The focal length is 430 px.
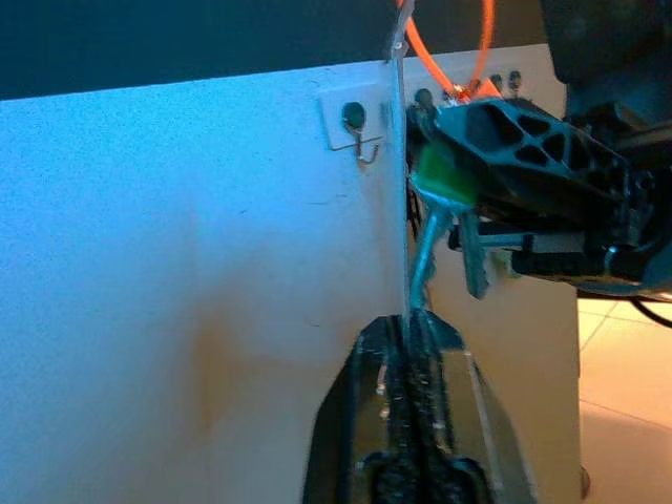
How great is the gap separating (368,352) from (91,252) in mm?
180

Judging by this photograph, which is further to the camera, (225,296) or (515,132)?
(225,296)

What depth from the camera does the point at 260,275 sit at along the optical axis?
278mm

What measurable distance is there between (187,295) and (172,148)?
8.3 cm

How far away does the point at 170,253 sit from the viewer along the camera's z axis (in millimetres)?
237

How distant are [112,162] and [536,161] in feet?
0.65

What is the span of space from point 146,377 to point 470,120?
215 mm

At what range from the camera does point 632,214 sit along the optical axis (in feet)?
0.38

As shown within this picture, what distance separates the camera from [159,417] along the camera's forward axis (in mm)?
238

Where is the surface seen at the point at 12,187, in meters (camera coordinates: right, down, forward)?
(-0.146, -0.030, 0.188)

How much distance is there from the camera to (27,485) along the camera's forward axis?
7.83 inches

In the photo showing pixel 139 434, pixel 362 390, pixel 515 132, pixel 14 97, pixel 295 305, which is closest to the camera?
pixel 362 390

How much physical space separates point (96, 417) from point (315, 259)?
0.16 meters

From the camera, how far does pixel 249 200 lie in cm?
26.9

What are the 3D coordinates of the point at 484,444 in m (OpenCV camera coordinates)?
(0.023, 0.030, 0.066)

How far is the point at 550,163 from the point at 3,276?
0.719 ft

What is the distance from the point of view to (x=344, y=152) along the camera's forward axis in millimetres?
321

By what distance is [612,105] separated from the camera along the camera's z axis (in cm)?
13.2

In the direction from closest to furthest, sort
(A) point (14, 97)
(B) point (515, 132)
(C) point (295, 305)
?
(B) point (515, 132) < (A) point (14, 97) < (C) point (295, 305)

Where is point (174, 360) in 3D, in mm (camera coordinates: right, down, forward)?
(-94, 61, 242)

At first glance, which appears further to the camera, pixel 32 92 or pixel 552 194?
pixel 32 92

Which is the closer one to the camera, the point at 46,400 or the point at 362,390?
the point at 362,390

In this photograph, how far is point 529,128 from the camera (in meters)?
0.10
